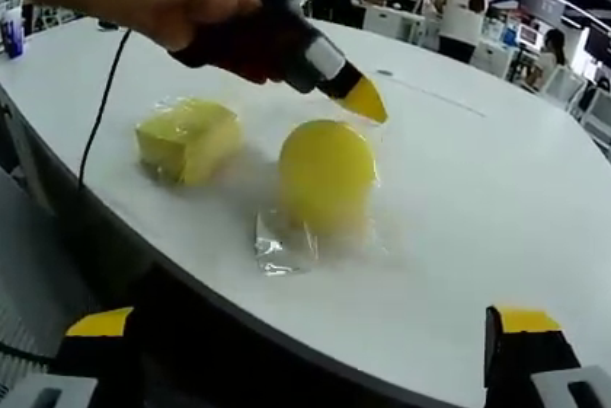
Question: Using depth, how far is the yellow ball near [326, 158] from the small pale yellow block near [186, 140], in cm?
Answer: 12.3 cm

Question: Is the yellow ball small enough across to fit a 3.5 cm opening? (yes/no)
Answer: no

